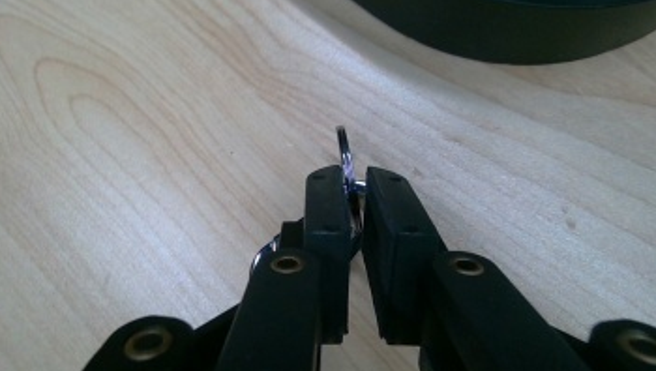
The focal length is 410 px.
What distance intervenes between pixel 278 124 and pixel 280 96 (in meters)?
0.010

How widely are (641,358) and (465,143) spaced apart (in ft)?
0.275

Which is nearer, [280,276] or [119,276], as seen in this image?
[280,276]

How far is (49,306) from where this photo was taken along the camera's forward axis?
12.6 cm

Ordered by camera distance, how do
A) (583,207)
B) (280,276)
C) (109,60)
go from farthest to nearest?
1. (109,60)
2. (583,207)
3. (280,276)

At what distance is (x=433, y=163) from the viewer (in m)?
0.129

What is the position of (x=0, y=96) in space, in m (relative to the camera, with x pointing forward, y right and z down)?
(0.144, -0.119, -0.032)

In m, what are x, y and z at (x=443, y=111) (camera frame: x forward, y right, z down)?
(0.133, 0.037, -0.024)

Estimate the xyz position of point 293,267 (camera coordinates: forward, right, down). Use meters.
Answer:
(0.071, -0.006, 0.014)

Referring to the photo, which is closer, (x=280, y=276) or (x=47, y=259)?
(x=280, y=276)

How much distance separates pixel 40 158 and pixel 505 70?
0.160 meters

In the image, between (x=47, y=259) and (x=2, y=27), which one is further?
(x=2, y=27)

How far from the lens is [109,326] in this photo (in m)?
0.124

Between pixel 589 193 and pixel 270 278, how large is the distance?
0.106m

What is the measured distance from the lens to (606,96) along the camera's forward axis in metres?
0.130

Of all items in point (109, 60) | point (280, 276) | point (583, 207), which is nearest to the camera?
point (280, 276)

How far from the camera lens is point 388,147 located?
5.16 inches

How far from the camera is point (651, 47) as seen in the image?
133 mm

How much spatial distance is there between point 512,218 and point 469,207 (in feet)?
0.043

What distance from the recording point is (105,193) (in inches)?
5.25

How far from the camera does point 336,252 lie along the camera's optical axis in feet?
0.249

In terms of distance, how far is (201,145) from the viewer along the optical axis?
13.5cm

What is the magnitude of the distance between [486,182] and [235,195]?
0.259 feet
